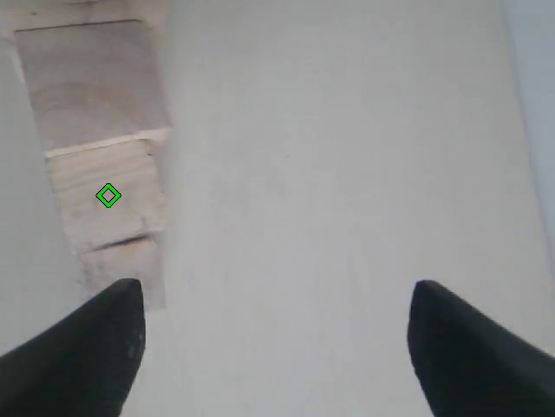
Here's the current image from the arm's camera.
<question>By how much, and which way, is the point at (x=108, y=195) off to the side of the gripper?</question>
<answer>0.084 metres left.</answer>
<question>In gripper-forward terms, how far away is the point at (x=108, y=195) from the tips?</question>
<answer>0.106 metres.</answer>
